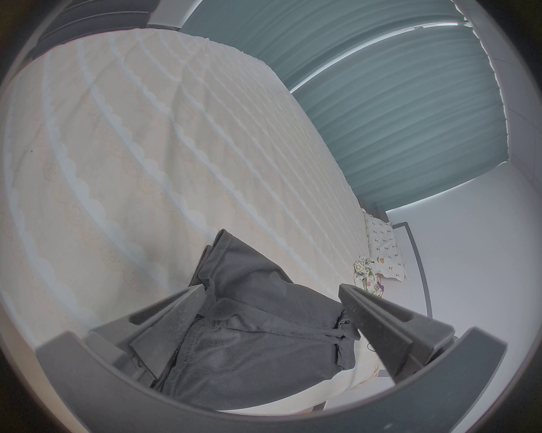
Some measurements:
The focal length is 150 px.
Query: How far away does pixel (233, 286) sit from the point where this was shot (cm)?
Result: Estimated at 16.5 cm.
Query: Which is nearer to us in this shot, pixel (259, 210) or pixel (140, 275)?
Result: Pixel (140, 275), it seems.
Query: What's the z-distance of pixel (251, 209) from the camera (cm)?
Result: I'd estimate 24.5 cm.
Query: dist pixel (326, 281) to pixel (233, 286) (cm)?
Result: Somewhere around 30.0 cm.
